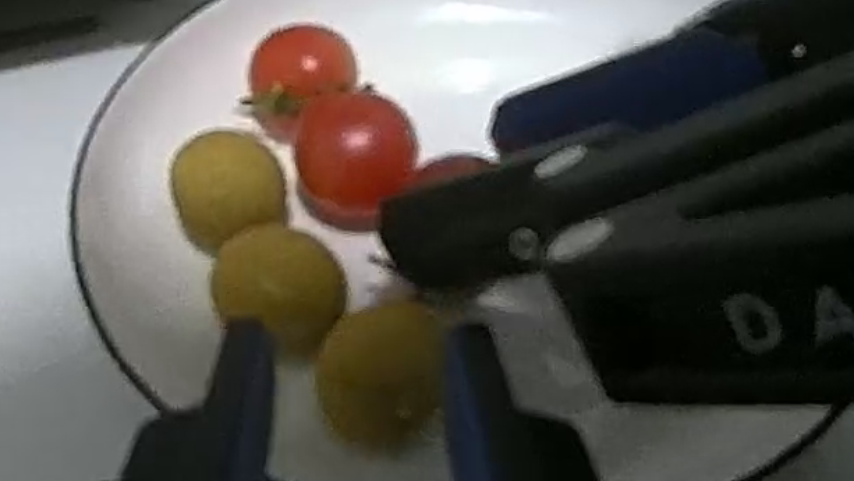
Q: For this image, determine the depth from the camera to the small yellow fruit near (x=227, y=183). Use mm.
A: 174 millimetres
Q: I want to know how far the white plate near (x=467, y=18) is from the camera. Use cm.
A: 23.6 centimetres
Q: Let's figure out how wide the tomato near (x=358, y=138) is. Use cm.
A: 2.6 centimetres
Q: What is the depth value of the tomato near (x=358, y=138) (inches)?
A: 7.1 inches
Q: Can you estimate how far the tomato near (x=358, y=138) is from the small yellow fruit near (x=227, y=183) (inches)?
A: 1.1 inches
